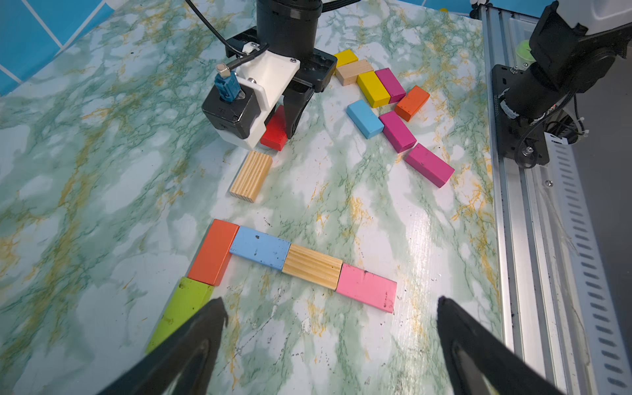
* **fingertips to the light blue block at pixel [255, 246]:** 16.3cm.
* **forward gap from the gripper tips along the gripper's axis to the orange block at pixel [214, 255]:** 11.3cm.
* **TCP lateral offset to the wood block at pixel [310, 265]:** Left 1.6cm.
